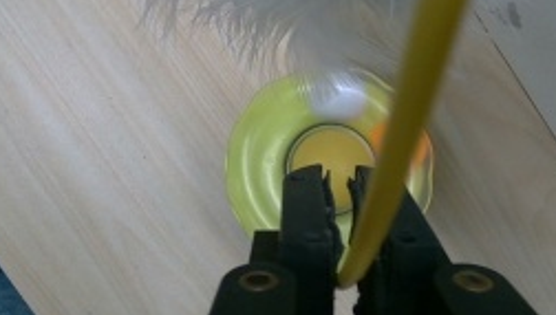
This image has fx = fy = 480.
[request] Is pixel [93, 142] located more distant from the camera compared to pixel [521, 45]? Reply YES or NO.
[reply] YES.
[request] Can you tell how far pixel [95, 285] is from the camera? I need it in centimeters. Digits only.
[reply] 25.1
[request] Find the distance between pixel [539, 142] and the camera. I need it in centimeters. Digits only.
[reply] 24.1
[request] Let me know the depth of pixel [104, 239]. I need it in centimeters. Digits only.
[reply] 25.1
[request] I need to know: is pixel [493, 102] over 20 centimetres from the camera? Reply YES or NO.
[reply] YES.
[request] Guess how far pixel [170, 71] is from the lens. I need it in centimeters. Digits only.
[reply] 25.1
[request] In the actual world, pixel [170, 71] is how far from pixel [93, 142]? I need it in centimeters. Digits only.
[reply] 5.4
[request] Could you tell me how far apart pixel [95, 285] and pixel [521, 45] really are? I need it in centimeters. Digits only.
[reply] 24.1
